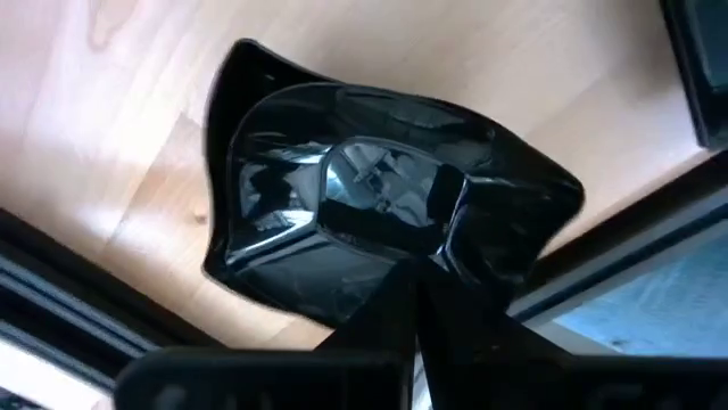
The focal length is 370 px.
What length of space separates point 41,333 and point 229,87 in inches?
7.00

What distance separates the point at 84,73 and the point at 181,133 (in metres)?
0.04

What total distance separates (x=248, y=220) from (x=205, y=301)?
0.368 ft

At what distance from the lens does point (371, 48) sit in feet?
0.39

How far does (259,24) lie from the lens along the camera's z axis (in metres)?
0.12

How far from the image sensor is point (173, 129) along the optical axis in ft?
0.47

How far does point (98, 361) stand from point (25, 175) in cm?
10.0

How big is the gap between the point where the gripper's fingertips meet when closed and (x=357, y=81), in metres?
0.07

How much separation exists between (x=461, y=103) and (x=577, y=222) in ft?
0.23

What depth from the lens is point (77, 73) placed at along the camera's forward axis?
0.449 ft

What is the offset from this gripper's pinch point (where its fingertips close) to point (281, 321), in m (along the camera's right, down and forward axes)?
(-0.056, 0.041, 0.087)

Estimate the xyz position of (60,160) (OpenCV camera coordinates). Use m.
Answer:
(-0.133, -0.021, 0.158)

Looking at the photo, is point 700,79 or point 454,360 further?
point 700,79

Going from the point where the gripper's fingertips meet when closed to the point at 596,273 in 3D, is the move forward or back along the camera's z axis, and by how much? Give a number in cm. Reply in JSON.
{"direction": "forward", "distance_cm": 3.9}

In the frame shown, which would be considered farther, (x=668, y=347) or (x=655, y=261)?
(x=668, y=347)

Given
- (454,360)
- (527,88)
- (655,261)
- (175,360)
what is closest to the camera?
(175,360)

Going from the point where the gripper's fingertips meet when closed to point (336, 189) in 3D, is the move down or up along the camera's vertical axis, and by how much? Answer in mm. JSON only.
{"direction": "up", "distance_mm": 24}

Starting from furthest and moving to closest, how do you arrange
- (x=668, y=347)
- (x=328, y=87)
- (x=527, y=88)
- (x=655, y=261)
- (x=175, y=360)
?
(x=668, y=347), (x=655, y=261), (x=527, y=88), (x=328, y=87), (x=175, y=360)

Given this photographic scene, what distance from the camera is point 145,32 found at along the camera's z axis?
0.412ft

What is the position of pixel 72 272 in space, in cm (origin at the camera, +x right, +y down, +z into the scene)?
(-14.9, 3.2, 18.4)

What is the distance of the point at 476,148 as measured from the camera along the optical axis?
9.5 centimetres

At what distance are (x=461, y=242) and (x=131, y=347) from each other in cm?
18.4

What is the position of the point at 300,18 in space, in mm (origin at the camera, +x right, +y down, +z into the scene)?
(-21, -61, 117)

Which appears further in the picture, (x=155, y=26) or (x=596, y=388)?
(x=155, y=26)

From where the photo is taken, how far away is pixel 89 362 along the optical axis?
190 mm

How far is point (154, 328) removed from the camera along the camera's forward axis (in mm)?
195

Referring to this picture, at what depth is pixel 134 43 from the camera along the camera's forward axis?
12.8cm
